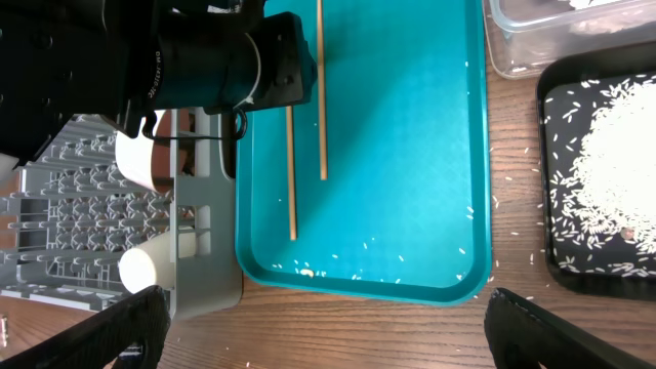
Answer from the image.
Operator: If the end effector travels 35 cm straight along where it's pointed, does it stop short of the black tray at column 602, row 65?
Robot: no
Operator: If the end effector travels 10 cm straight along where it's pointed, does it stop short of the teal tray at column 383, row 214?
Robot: yes
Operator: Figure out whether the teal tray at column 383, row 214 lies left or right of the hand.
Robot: It's right for the teal tray at column 383, row 214.
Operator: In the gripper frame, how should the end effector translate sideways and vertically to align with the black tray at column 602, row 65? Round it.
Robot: Shift 22 cm to the right and 5 cm up.
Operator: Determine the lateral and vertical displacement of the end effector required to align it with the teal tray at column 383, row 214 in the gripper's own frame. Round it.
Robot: The alignment correction needed for the teal tray at column 383, row 214 in the tool frame is 6 cm to the right and 11 cm down.
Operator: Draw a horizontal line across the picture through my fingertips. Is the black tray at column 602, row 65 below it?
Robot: No.
